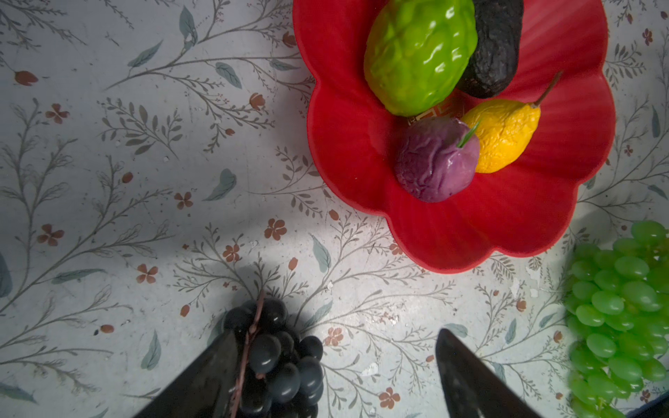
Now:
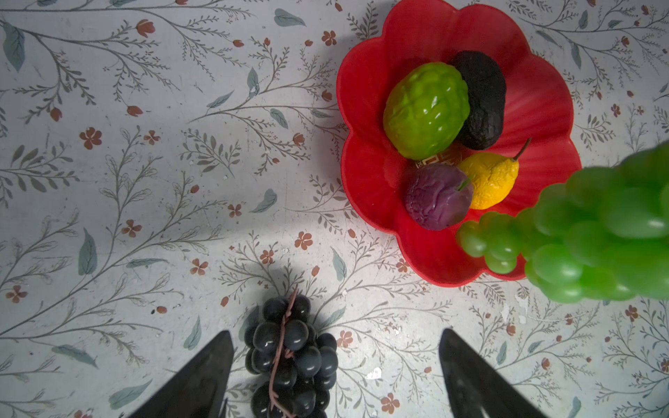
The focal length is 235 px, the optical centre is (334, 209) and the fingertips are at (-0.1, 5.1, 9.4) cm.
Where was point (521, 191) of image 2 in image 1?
[539, 146]
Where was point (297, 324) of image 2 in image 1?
[266, 340]
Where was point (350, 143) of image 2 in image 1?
[317, 100]
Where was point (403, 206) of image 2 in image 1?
[394, 177]
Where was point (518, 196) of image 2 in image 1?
[535, 153]
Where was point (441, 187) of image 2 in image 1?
[437, 146]
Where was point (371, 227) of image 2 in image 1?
[353, 208]
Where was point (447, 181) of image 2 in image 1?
[445, 138]
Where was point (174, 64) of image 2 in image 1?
[71, 8]
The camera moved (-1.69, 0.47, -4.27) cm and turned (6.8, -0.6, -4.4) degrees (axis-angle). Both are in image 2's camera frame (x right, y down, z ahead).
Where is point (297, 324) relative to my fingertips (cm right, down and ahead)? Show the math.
Same point in image 1: (266, 340)
Lens distortion: small
With the camera's turn undone = (266, 340) rotated by (-6.8, 0.6, 4.4) degrees = (252, 373)
Disparity in y = 373 − 324 = 49 px
Pixels from centre = 373 − 209 = 164 px
Depth = (focal length × move down − pixels from centre × move ahead) ÷ disparity = (235 × 0.47 − 164 × (-4.27)) ÷ 49 = (110.45 − (-700.28)) ÷ 49 = 810.73 ÷ 49 = 16.5 cm
Right of the camera ≈ -2.6 cm
Down from the camera ≈ 7.6 cm
From the fingertips = (right, down, depth) − fingertips = (-2.6, 7.6, 16.5) − (-0.1, 5.1, 9.4) = (-2.5, 2.5, 7.1) cm
Between the fingers? no
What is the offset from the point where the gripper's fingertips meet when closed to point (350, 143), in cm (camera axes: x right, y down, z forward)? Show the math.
Same point in image 1: (317, 100)
Lens distortion: small
With the camera's turn undone = (317, 100) rotated by (-6.8, 0.6, 4.4) degrees = (327, 131)
Disparity in x = 327 − 350 = -23 px
Pixels from centre = 327 − 334 = -7 px
Depth = (focal length × move right − pixels from centre × move ahead) ÷ disparity = (235 × (-1.69) − (-7) × (-4.27)) ÷ (-23) = (-397.15 − 29.89) ÷ (-23) = -427.04 ÷ (-23) = 18.6 cm
Right of the camera ≈ 1.2 cm
Down from the camera ≈ -4.8 cm
From the fingertips = (right, down, depth) − fingertips = (1.2, -4.8, 18.6) − (-0.1, 5.1, 9.4) = (1.3, -9.9, 9.2) cm
Between the fingers? no
